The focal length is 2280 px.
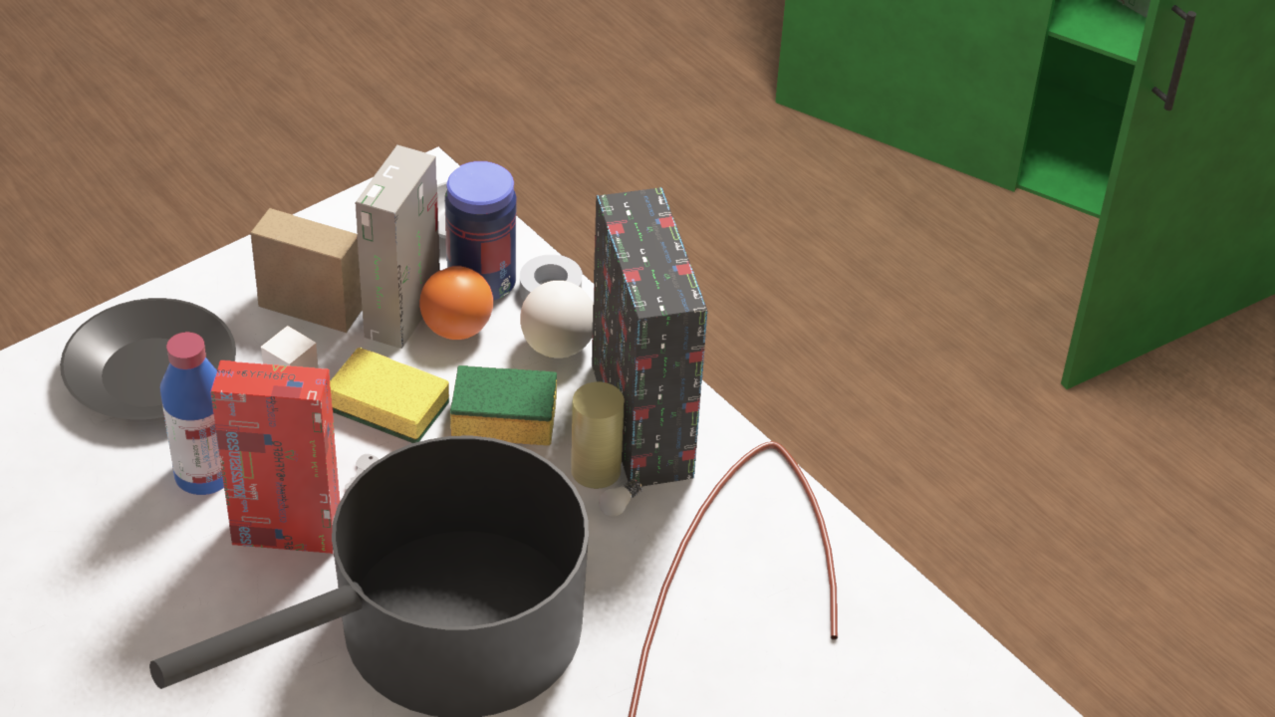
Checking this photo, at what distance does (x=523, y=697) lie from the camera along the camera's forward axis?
1.798 meters

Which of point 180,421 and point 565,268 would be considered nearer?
point 180,421

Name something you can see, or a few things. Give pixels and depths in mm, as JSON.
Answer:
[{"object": "cylinder", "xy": [597, 434], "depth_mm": 1921}]

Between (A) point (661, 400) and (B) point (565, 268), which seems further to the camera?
(B) point (565, 268)

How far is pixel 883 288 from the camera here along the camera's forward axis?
342.3 cm

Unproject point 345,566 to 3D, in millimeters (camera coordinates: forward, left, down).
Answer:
(1829, 234, 166)

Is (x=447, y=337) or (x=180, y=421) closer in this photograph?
(x=180, y=421)

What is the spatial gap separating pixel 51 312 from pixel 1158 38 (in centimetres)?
161.3

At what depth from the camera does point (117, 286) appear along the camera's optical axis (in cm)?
336.9

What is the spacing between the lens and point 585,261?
3.443 meters

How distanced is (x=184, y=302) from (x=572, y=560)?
47.5 cm

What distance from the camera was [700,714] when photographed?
180.3 cm

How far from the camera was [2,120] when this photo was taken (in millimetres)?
3630

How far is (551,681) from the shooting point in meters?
1.813

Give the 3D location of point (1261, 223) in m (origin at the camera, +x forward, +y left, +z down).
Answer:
(3.283, -0.898, -0.194)

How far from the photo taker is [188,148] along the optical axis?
3.597 meters

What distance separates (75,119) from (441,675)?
212.2 centimetres

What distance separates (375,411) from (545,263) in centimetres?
24.8
